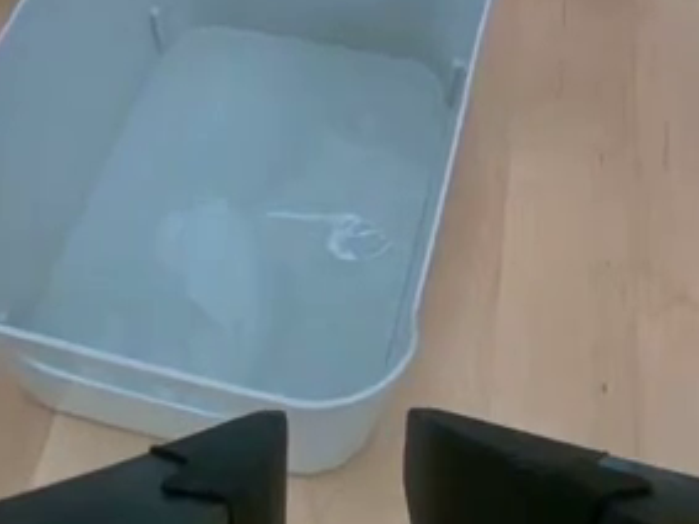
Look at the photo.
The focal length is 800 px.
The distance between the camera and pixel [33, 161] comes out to 10.6 inches.
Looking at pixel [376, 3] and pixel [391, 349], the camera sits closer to pixel [391, 349].
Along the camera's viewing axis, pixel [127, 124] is 12.8 inches out.
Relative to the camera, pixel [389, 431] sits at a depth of 10.2 inches.
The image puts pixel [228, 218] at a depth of 11.9 inches.
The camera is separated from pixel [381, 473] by 9.9 inches.
